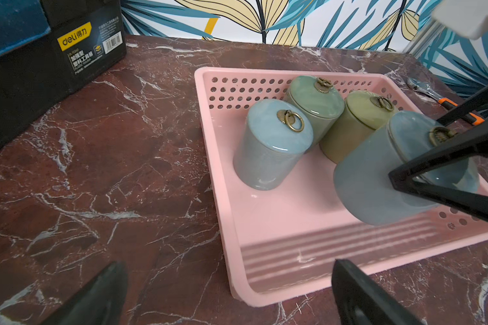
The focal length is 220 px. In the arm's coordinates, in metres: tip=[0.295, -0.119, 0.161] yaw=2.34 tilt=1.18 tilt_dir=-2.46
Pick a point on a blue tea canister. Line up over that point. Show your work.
Blue tea canister: at (278, 137)
Going straight down, the gripper lands at: (194, 307)
Error right in the picture ≈ 0.066 m
Error up in the picture ≈ 0.134 m
Picture right, in the arm's axes = (cos(yaw), sin(yaw)) = (cos(2.34), sin(2.34)) = (-0.696, 0.718)
Picture up, in the arm's axes = (-sin(yaw), cos(yaw)) = (-0.718, -0.696)
Move = error right · picture right + error up · picture up = 0.066 · (-0.696, 0.718) + 0.134 · (-0.718, -0.696) = (-0.142, -0.046) m
New position = tip + move = (0.295, -0.119) + (-0.142, -0.046) = (0.153, -0.165) m
Length of the move = √((-0.142)² + (-0.046)²) = 0.149 m
Lined up before moving (within 0.02 m)? 0.149 ≥ 0.02, so no
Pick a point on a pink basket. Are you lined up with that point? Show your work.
Pink basket: at (288, 228)
Going straight down, the gripper lands at: (194, 307)
Error right in the picture ≈ 0.109 m
Error up in the picture ≈ 0.078 m
Picture right, in the arm's axes = (cos(yaw), sin(yaw)) = (cos(2.34), sin(2.34)) = (-0.696, 0.718)
Picture up, in the arm's axes = (-sin(yaw), cos(yaw)) = (-0.718, -0.696)
Move = error right · picture right + error up · picture up = 0.109 · (-0.696, 0.718) + 0.078 · (-0.718, -0.696) = (-0.132, 0.024) m
New position = tip + move = (0.295, -0.119) + (-0.132, 0.024) = (0.163, -0.095) m
Length of the move = √((-0.132)² + 0.024²) = 0.134 m
Lined up (within 0.02 m)? 0.134 ≥ 0.02, so no
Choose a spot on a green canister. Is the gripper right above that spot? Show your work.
Green canister: at (368, 111)
Going straight down, the gripper lands at: (194, 307)
Error right in the picture ≈ 0.202 m
Error up in the picture ≈ 0.198 m
Picture right, in the arm's axes = (cos(yaw), sin(yaw)) = (cos(2.34), sin(2.34)) = (-0.696, 0.718)
Picture up, in the arm's axes = (-sin(yaw), cos(yaw)) = (-0.718, -0.696)
Move = error right · picture right + error up · picture up = 0.202 · (-0.696, 0.718) + 0.198 · (-0.718, -0.696) = (-0.283, 0.007) m
New position = tip + move = (0.295, -0.119) + (-0.283, 0.007) = (0.012, -0.112) m
Length of the move = √((-0.283)² + 0.007²) = 0.283 m
Lined up (within 0.02 m)? 0.283 ≥ 0.02, so no
